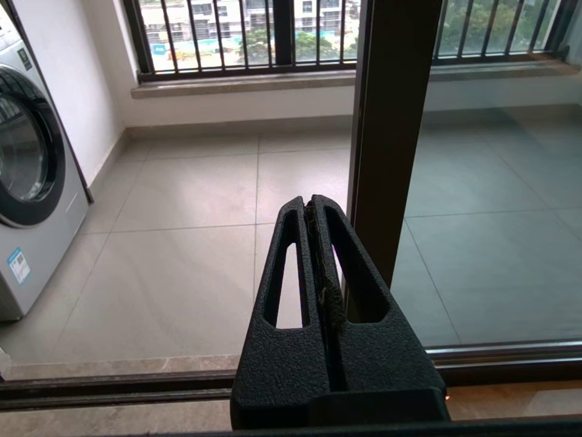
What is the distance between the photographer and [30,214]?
3.954 feet

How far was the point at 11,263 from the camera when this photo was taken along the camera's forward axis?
3.744 feet

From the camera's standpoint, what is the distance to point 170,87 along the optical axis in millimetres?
1921

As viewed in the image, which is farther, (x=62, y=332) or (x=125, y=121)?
(x=125, y=121)

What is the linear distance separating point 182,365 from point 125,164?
1.111m

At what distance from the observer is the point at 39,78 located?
1259 millimetres

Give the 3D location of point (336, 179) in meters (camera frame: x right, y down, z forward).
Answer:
(0.197, -0.169, 1.703)

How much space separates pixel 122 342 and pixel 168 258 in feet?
1.127

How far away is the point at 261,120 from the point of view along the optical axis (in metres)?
2.038

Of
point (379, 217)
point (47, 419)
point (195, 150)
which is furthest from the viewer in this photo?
point (195, 150)

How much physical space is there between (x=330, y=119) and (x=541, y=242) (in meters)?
1.076

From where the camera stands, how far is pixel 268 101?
1.970m

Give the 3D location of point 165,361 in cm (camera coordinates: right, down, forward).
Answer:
(-37.5, 42.7, 114.9)

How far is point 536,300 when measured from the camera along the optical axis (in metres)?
1.282

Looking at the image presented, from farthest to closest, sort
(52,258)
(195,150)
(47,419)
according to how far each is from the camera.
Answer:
(195,150)
(52,258)
(47,419)

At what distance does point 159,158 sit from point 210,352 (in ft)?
3.515

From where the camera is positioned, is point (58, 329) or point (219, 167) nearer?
point (58, 329)

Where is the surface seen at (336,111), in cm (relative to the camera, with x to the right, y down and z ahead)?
(22.5, -53.6, 196.4)

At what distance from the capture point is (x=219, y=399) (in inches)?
39.37

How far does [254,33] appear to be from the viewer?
6.266 ft

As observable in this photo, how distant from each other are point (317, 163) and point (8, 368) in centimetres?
136.3

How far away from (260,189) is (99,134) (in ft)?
2.640
